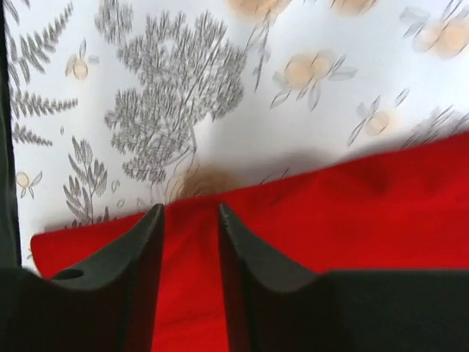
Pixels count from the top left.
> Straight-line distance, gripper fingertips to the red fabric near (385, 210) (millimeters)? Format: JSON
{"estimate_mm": 86}
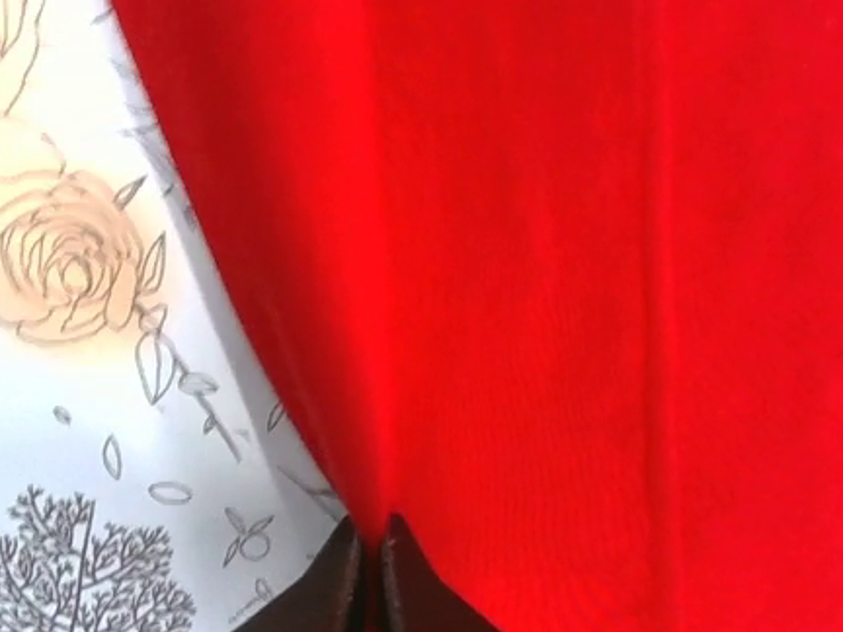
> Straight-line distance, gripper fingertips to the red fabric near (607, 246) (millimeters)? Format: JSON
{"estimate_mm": 69}
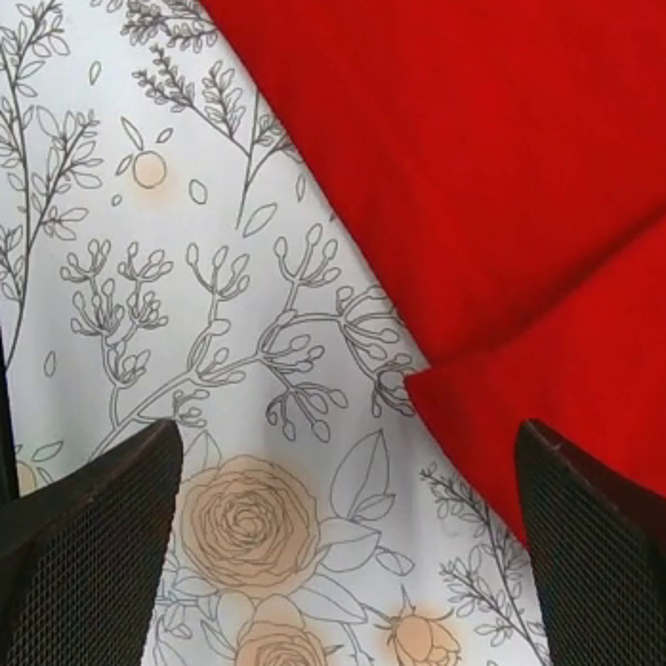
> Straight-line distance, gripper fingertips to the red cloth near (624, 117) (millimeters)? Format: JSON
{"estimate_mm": 100}
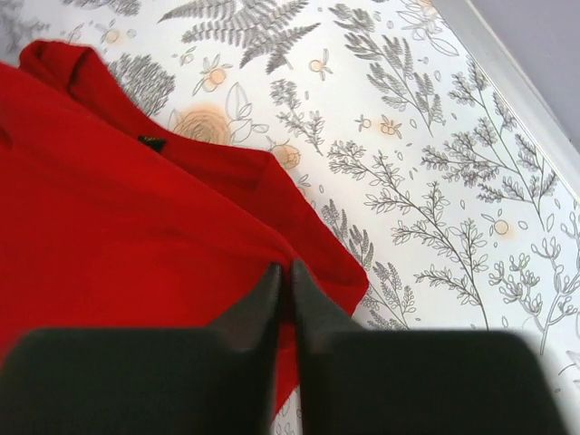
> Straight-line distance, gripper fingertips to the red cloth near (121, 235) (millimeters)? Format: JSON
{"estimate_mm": 115}
